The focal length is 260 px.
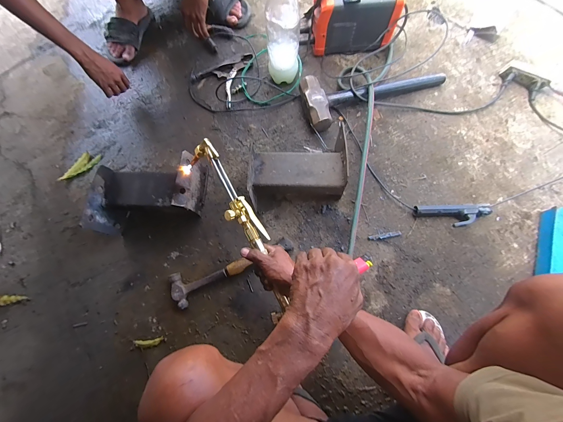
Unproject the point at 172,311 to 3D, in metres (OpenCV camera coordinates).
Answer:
(-0.282, 0.260, 0.663)

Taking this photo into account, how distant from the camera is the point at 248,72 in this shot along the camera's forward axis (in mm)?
849

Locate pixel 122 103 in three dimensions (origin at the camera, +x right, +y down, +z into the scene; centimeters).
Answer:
(-52.8, -35.7, 85.0)

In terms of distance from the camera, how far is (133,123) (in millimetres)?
832

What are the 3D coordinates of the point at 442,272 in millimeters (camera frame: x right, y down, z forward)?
(395, 151, 630)

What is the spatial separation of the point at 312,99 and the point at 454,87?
45.9 centimetres

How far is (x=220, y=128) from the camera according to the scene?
0.80 metres

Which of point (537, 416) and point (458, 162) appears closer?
point (537, 416)

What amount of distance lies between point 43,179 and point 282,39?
834 millimetres

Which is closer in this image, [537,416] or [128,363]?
[537,416]

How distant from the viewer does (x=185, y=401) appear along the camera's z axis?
0.28 m

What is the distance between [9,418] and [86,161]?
0.67m

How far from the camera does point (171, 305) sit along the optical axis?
66.7 cm

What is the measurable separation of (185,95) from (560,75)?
154.4cm

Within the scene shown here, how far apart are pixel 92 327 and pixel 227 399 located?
0.59m

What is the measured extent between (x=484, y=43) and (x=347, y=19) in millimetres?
513

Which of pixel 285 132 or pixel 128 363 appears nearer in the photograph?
pixel 128 363

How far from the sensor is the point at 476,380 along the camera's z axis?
11.17 inches

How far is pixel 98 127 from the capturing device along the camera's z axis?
0.83 meters

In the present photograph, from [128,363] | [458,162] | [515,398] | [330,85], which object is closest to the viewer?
[515,398]

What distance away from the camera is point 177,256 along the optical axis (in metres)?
0.70

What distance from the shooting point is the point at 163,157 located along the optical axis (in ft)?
2.60

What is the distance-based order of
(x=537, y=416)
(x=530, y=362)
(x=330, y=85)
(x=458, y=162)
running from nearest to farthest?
(x=537, y=416) → (x=530, y=362) → (x=458, y=162) → (x=330, y=85)
